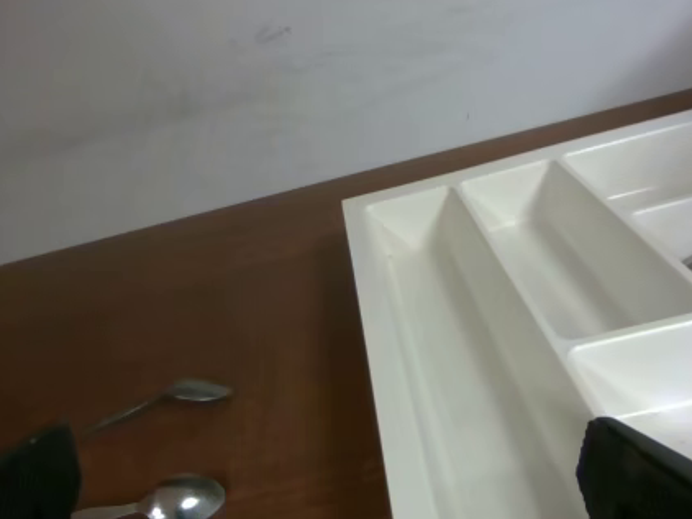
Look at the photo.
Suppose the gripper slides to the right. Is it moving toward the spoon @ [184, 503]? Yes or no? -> no
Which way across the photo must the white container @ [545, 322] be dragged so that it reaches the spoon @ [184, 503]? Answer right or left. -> left
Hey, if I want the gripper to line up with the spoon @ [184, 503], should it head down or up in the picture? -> down
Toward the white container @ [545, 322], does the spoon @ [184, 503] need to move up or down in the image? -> up
